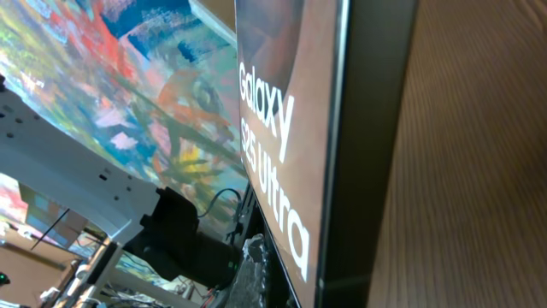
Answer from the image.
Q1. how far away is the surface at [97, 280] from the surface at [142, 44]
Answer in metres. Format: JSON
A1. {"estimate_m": 1.03}

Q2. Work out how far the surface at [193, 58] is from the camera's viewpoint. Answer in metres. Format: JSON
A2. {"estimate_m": 0.85}

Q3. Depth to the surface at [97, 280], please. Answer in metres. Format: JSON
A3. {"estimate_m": 1.21}

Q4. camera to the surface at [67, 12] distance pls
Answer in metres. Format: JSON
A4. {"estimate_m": 0.82}

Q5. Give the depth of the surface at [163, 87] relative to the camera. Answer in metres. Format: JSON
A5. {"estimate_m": 0.97}

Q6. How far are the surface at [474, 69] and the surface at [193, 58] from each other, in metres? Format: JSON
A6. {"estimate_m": 0.75}

